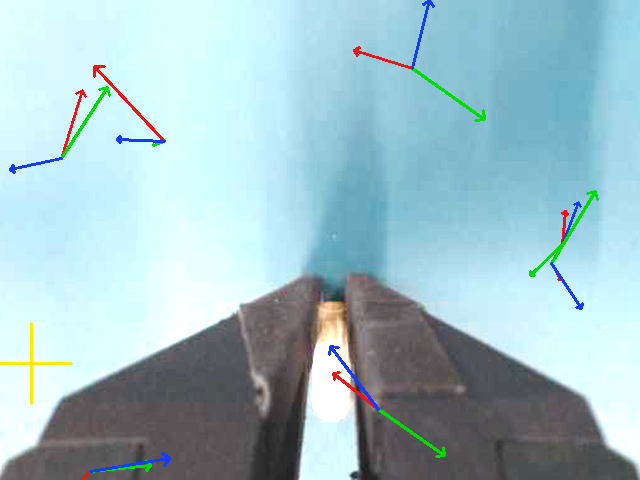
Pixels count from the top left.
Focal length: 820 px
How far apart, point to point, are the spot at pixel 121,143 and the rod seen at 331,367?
Just about 6.3 centimetres.
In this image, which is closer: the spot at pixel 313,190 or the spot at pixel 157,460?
The closer one is the spot at pixel 157,460.
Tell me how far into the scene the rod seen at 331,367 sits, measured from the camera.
About 16.5 centimetres from the camera.
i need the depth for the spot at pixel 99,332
18.1 centimetres.
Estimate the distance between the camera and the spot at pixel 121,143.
Roughly 16.9 centimetres.
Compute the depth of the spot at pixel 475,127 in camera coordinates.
Around 16.2 centimetres.
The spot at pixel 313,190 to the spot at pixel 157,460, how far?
The distance is about 9.6 centimetres.
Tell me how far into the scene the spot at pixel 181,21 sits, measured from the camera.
Around 16.1 centimetres.
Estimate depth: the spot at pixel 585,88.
It's 15.8 centimetres away.
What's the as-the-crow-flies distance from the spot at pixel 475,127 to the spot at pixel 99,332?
My estimate is 9.2 centimetres.
